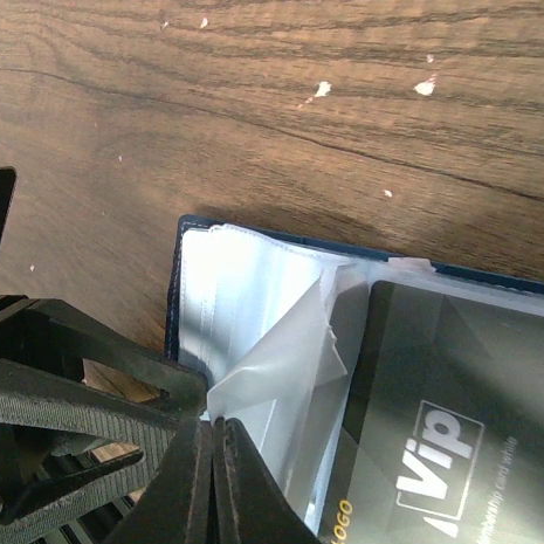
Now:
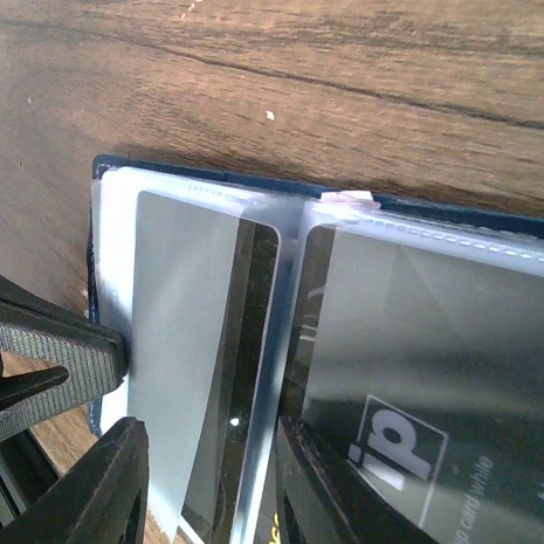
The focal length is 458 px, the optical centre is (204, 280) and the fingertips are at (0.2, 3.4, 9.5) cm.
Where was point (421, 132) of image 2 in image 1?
[530, 217]
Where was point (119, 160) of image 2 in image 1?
[208, 221]
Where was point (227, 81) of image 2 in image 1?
[345, 162]
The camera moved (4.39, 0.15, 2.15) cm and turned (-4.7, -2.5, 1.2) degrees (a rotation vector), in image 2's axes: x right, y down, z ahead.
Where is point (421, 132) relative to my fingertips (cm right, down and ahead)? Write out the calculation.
Same point in image 1: (530, 217)
Lens distortion: small
With the camera's turn undone = (530, 217) rotated by (4.7, 2.5, -1.2) degrees = (565, 168)
Shift in x = 565 − 421 = 144 px
Pixels from centre = 565 − 204 = 361 px
Depth = (focal length × move right − pixels from centre × move ahead) ÷ shift = (458 × 4.39 − 361 × 2.15) ÷ 144 = (2010.62 − 776.15) ÷ 144 = 1234.47 ÷ 144 = 8.6 cm
Right of the camera = (x − centre x) × depth ÷ focal length = (421 − 204) × 8.6 ÷ 458 = 4.1 cm
Down from the camera = (y − centre y) × depth ÷ focal length = (132 − 280) × 8.6 ÷ 458 = -2.8 cm
Offset = (right, down, depth) − fingertips = (4.1, -2.8, 8.6) − (0.2, 3.4, 9.5) = (3.9, -6.2, -0.9) cm
Would the fingertips close on that exact spot? no
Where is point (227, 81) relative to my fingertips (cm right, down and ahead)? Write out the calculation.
Same point in image 1: (345, 162)
Lens distortion: small
With the camera's turn undone = (345, 162) rotated by (4.7, 2.5, -1.2) degrees = (368, 116)
Shift in x = 368 − 227 = 141 px
Pixels from centre = 368 − 204 = 164 px
Depth = (focal length × move right − pixels from centre × move ahead) ÷ shift = (458 × 4.39 − 164 × 2.15) ÷ 141 = (2010.62 − 352.6) ÷ 141 = 1658.02 ÷ 141 = 11.8 cm
Right of the camera = (x − centre x) × depth ÷ focal length = (227 − 204) × 11.8 ÷ 458 = 0.6 cm
Down from the camera = (y − centre y) × depth ÷ focal length = (81 − 280) × 11.8 ÷ 458 = -5.1 cm
Offset = (right, down, depth) − fingertips = (0.6, -5.1, 11.8) − (0.2, 3.4, 9.5) = (0.4, -8.5, 2.3) cm
Would the fingertips close on that exact spot? no
